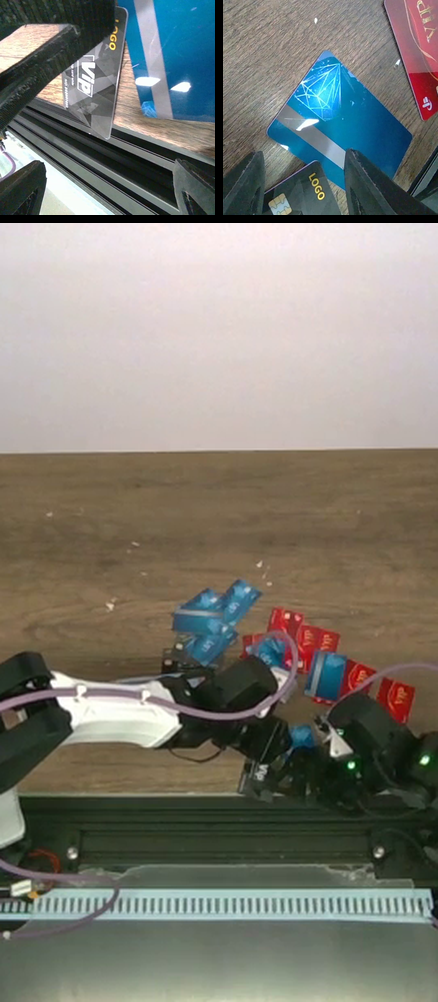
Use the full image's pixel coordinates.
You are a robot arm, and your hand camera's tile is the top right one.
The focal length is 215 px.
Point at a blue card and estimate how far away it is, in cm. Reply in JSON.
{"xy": [345, 116], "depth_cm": 11.8}
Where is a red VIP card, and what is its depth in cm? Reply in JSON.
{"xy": [424, 50], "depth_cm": 14.7}
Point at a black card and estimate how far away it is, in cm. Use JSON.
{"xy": [307, 196], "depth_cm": 10.8}
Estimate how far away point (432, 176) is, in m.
0.15
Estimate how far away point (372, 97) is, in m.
0.13
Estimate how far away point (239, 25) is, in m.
0.10
